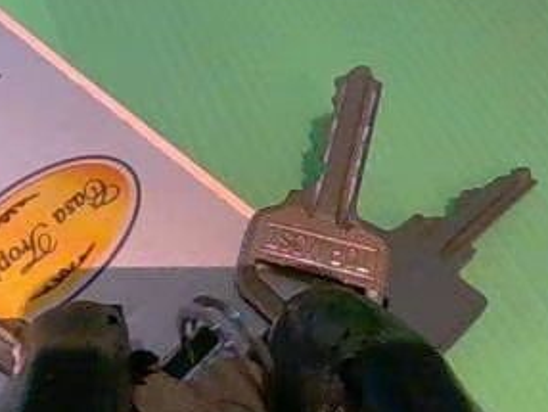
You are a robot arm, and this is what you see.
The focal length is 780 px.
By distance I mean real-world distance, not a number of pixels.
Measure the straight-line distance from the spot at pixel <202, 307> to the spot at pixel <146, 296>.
0.009 m
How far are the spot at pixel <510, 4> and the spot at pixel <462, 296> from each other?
0.087 m
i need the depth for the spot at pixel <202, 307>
0.116 m
